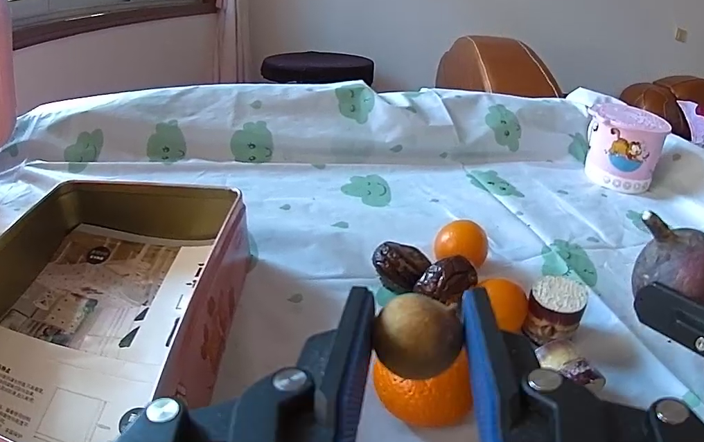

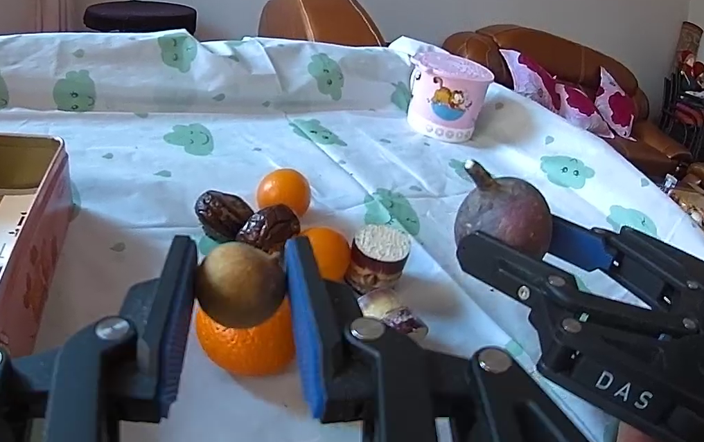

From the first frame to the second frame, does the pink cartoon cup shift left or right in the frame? left
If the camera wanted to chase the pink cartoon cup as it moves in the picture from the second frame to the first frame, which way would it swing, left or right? right
